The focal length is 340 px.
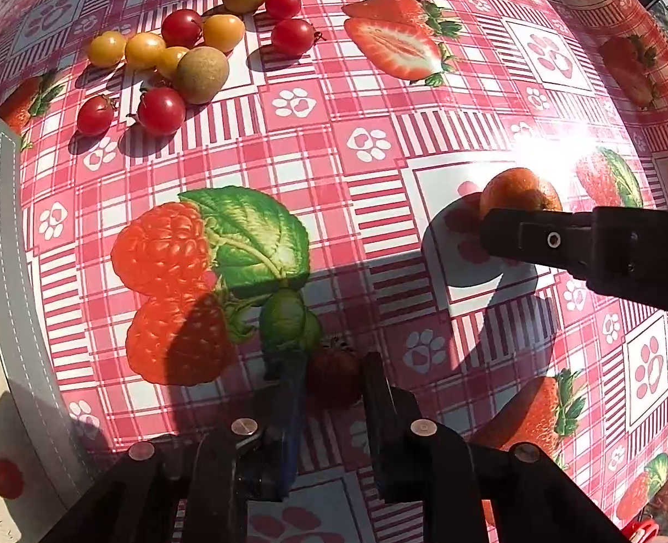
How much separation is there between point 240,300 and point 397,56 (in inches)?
5.93

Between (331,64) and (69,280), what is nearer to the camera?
(69,280)

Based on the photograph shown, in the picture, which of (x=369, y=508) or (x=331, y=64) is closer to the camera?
(x=369, y=508)

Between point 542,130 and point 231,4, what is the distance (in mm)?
196

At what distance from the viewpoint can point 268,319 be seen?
130mm

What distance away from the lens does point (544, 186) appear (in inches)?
4.59

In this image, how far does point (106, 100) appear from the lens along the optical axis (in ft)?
0.39

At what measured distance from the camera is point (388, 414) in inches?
3.14

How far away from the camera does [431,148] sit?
150mm

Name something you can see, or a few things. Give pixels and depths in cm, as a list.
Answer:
- small red cherry tomato (332, 377): 11.0 cm
- pink checked tablecloth (387, 147): 14.8 cm

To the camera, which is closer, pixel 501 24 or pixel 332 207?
pixel 332 207

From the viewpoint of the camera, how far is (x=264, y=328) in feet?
0.42

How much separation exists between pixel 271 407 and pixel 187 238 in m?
0.08

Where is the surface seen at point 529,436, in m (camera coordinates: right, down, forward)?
(0.098, 0.082, 0.135)

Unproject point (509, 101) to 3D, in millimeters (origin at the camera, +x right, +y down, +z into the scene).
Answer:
(105, -103, 166)

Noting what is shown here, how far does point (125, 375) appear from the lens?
0.12 metres

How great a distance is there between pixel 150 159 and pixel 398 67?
13.4 cm

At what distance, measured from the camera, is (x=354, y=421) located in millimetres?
128
